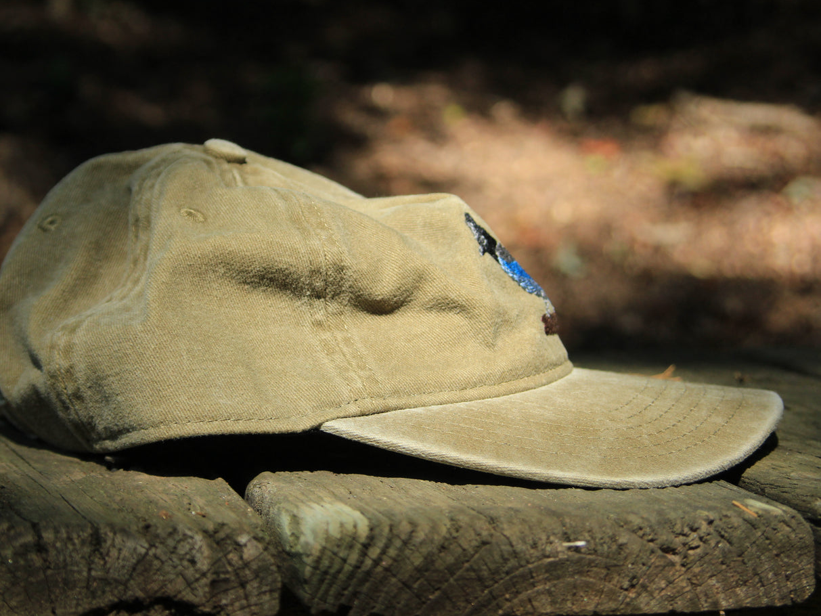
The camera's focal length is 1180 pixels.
**Question:** Estimate the distance from the camera to the khaki baseball cap. I need it in mm.
**Answer:** around 389 millimetres

**Question:** Estimate the distance from the camera to the hat brim. I need it in mm.
**Answer:** around 381 millimetres

**Question:** Now find how far the khaki baseball cap at 315,327 is from the hat brim at 583,431. I need it in mm.
**Answer:** around 93 millimetres

**Question:** What would the khaki baseball cap measure tip to tip (mm)?
**Answer:** around 261 millimetres

